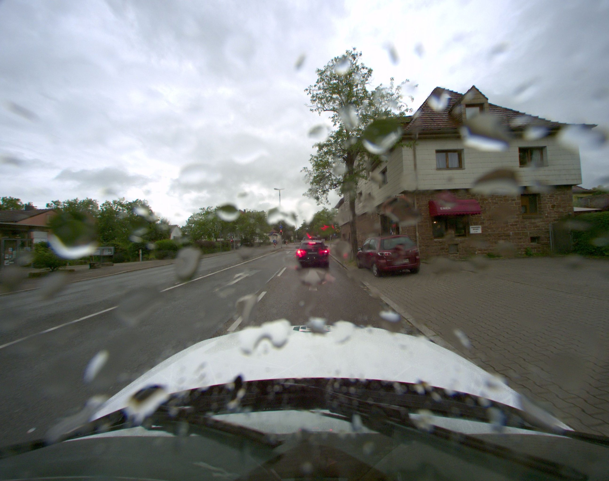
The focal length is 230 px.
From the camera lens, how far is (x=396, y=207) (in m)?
12.6

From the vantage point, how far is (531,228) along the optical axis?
12.6 m

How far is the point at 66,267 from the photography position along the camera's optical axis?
14.0 metres

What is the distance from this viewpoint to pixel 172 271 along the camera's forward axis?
1288cm

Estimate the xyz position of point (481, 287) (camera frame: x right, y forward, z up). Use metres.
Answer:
(4.39, 5.81, -1.21)

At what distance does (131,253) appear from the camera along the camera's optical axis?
77.6 ft

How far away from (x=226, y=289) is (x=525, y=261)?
12.4 meters

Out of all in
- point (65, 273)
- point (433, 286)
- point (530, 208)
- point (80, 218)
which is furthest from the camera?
point (80, 218)

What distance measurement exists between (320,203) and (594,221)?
46.1 ft

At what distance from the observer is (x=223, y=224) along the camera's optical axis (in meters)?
60.0

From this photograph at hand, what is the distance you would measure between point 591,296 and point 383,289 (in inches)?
160

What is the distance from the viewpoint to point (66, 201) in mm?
58158

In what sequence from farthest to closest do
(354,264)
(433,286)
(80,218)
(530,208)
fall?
1. (80,218)
2. (530,208)
3. (354,264)
4. (433,286)

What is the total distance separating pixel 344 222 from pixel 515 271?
22.7 meters

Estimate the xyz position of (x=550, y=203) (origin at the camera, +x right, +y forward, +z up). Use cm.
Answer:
(1345, 1268, 193)

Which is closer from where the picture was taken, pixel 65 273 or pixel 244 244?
pixel 65 273

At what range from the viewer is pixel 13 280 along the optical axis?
11958mm

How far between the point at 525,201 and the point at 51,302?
2086cm

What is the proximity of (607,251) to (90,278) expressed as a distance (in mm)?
25052

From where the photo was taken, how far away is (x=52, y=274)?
1305 centimetres

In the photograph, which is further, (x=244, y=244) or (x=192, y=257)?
(x=244, y=244)

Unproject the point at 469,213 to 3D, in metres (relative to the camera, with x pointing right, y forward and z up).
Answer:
(8.32, 11.84, 1.34)

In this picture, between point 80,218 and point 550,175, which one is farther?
point 80,218
